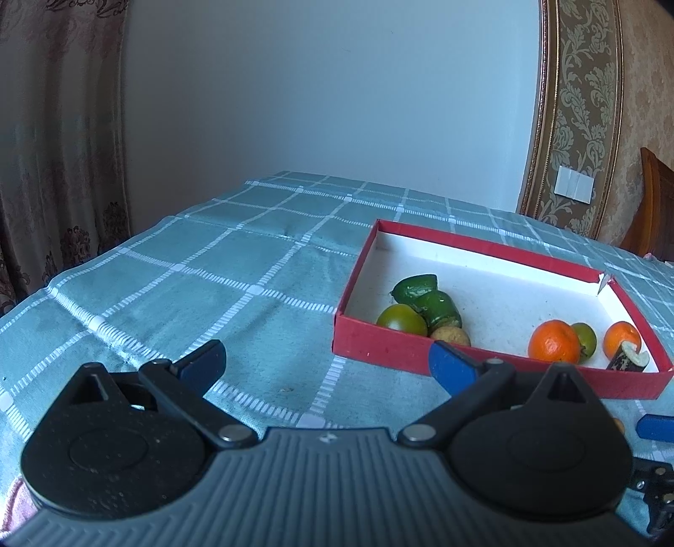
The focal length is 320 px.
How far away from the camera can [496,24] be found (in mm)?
574

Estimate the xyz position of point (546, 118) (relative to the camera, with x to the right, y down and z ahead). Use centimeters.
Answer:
(59.4, -40.4, 62.6)

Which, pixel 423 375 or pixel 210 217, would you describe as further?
pixel 210 217

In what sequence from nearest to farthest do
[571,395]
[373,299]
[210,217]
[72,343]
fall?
1. [571,395]
2. [72,343]
3. [373,299]
4. [210,217]

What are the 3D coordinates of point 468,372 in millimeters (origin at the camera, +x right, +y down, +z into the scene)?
(50, 38, 100)

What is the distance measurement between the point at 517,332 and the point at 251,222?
12.75 inches

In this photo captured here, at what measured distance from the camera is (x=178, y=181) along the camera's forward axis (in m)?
0.837

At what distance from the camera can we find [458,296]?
267 millimetres

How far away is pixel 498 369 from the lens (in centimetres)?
8.5

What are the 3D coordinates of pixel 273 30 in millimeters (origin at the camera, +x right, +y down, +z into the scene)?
(-144, -625, 650)

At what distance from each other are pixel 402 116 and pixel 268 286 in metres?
0.677

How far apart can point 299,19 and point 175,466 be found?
0.907 m

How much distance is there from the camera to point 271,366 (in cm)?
18.3

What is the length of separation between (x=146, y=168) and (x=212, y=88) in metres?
0.317

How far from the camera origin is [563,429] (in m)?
0.049

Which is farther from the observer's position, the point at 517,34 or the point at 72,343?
the point at 517,34

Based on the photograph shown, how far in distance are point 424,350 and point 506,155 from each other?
2.697 feet

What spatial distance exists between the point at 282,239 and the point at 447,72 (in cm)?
68.9

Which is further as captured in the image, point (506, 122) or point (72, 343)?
point (506, 122)

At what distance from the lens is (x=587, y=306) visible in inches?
10.44

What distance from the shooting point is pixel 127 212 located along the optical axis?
0.853 metres

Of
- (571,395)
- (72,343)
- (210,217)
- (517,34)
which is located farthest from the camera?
(517,34)

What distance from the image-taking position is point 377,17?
62.0 centimetres
